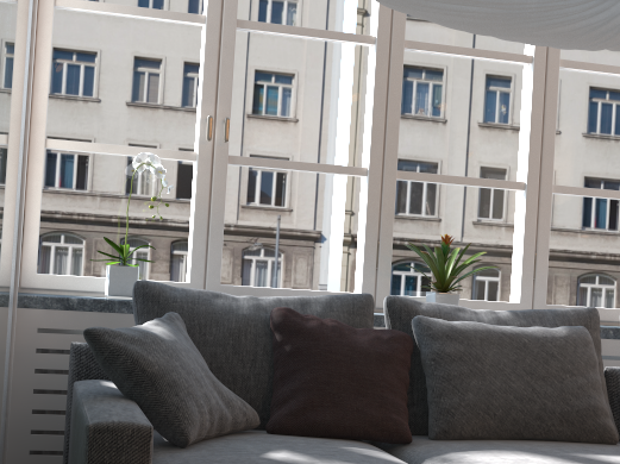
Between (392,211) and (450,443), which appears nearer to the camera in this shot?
(450,443)

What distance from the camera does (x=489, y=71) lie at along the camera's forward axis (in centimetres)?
5415

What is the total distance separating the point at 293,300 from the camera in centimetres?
354

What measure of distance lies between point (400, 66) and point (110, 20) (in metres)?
57.9

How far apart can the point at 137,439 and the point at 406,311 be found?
4.67 feet

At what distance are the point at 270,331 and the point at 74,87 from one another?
58724 mm

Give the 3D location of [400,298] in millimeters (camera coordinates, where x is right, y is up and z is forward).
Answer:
(314, -230, 3655)

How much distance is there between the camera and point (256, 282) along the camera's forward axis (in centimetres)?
5826

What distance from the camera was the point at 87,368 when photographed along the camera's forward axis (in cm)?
337

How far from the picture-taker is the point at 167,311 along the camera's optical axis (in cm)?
337

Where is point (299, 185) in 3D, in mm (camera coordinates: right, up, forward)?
(-597, 2586, 58315)

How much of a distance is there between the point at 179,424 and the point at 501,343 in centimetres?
121

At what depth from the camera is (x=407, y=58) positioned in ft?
181

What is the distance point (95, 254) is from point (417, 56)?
825 inches

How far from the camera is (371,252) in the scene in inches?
166

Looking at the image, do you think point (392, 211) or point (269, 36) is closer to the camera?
point (392, 211)

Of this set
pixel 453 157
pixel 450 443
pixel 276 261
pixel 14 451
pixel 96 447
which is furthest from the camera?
pixel 276 261

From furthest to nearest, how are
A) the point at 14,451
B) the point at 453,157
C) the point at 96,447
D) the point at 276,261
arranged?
the point at 276,261, the point at 453,157, the point at 14,451, the point at 96,447

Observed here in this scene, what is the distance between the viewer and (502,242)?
53332 mm

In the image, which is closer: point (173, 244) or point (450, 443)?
point (450, 443)

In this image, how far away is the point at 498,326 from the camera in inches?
141

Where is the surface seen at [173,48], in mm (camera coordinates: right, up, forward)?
(-7710, 10334, 59590)

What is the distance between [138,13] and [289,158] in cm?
5458
